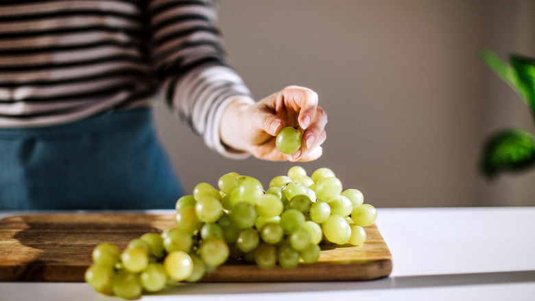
(1) I need the length of the bunch of green grapes. Use mm. Just the number.
Solution: 240
